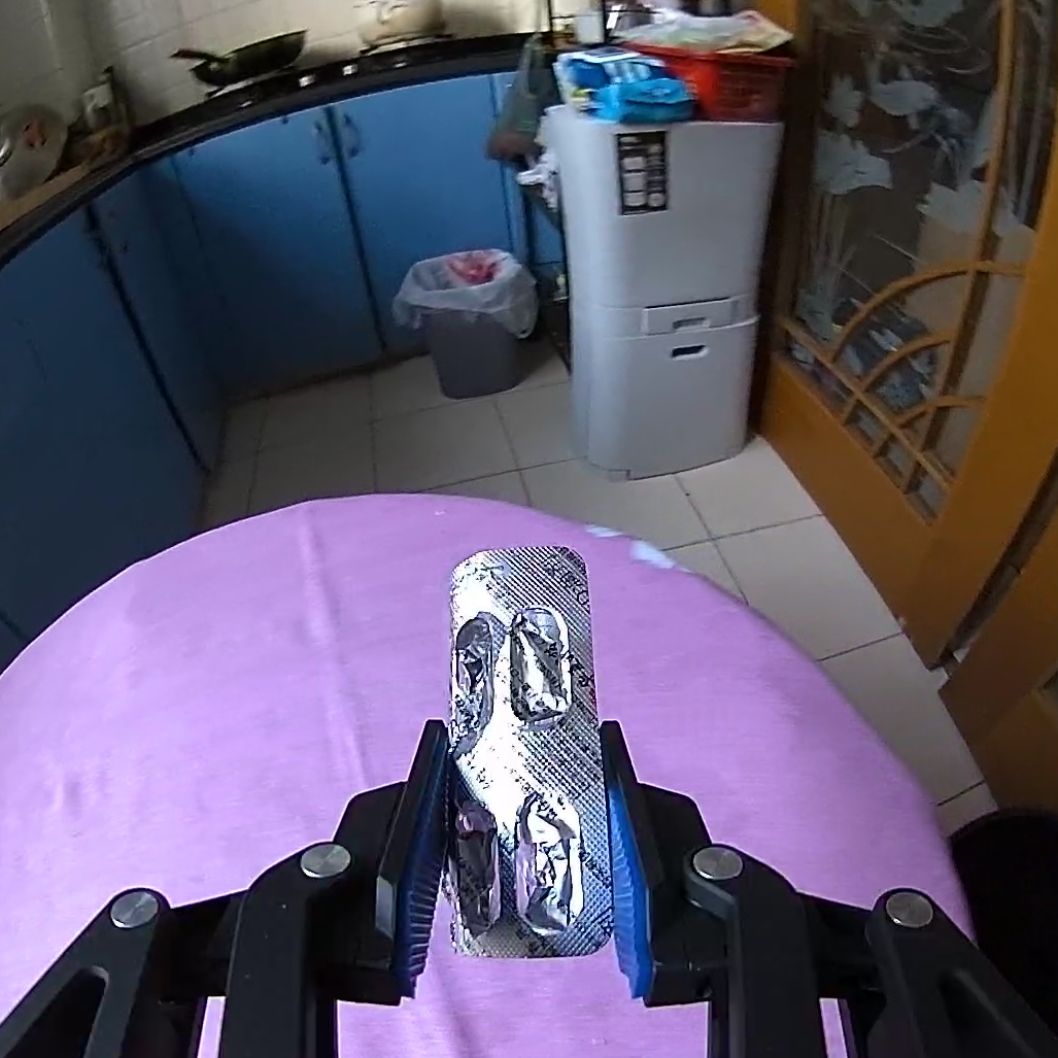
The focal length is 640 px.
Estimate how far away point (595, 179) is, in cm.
78.1
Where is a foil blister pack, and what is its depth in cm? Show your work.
Position in the image: (521, 745)
Edge pixels: (450, 756), (602, 749)
Size in pixels = √((602 − 450)² + (756 − 749)²) = 152 px
Actual size ≈ 2.6 cm
Distance from the camera = focal length × actual size / size in pixels = 640 × 2.6 / 152 = 10.9 cm
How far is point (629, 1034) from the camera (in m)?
0.17
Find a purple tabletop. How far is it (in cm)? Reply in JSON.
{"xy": [164, 735], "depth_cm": 26.4}
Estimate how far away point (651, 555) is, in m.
0.30
